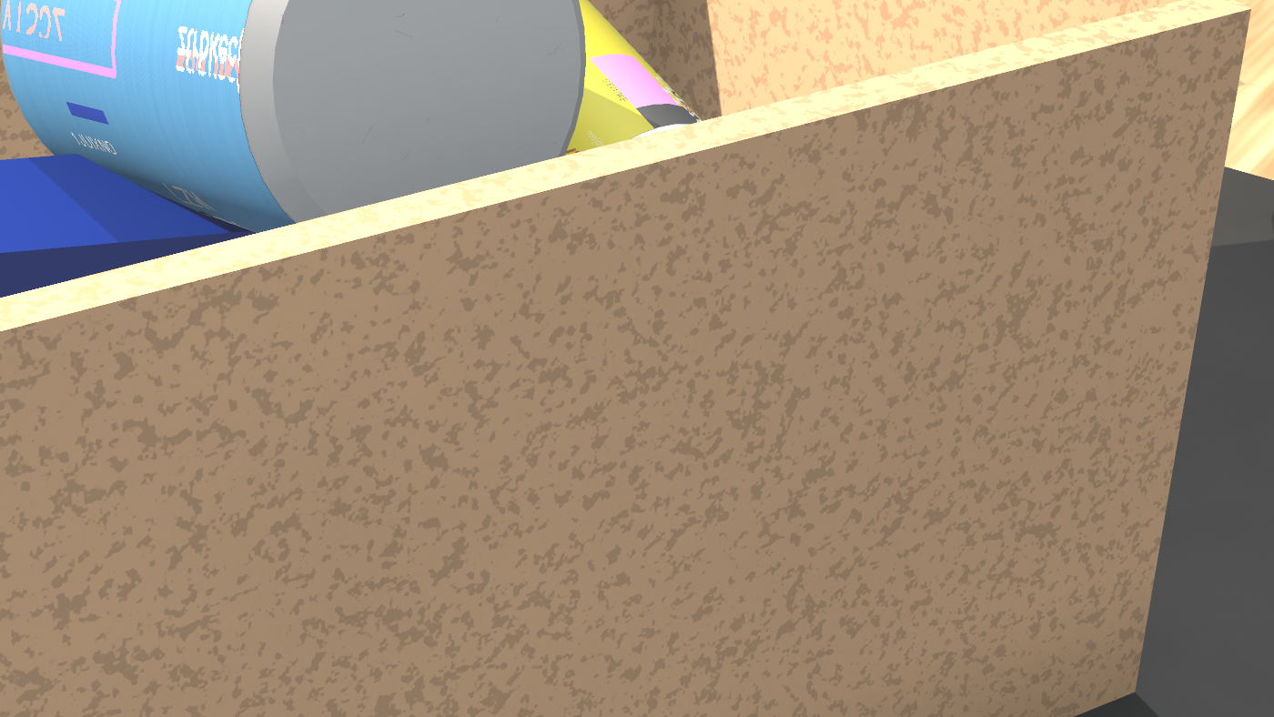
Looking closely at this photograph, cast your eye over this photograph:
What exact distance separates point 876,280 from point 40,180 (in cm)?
16.7

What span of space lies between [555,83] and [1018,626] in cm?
17.2

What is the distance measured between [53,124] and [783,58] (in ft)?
0.646

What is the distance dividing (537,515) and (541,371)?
3.1 cm

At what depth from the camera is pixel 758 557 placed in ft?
1.990

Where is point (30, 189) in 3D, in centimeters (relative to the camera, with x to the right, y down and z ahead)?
(-11.9, -3.3, 60.5)

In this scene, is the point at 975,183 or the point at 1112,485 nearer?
the point at 975,183

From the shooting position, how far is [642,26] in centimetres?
78.2

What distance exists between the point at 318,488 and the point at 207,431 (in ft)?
0.090

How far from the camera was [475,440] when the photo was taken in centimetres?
54.8

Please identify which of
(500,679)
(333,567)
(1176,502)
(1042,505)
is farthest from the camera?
(1176,502)

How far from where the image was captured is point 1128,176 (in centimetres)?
61.9

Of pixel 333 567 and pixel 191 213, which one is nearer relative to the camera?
pixel 333 567

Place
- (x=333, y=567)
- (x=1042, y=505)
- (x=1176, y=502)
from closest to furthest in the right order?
(x=333, y=567)
(x=1042, y=505)
(x=1176, y=502)

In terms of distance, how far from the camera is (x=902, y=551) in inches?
24.86

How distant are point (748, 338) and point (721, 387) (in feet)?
0.035

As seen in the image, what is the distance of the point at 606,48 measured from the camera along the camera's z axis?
2.166ft

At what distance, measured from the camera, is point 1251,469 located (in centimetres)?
78.9

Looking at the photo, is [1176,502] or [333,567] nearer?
[333,567]

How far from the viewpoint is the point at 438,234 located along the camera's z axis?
1.711 feet

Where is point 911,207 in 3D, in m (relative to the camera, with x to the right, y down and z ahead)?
(0.052, -0.029, 0.586)

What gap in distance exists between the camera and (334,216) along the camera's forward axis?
0.519 metres

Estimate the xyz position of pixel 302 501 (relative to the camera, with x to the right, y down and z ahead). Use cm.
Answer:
(-5.8, 2.5, 53.1)
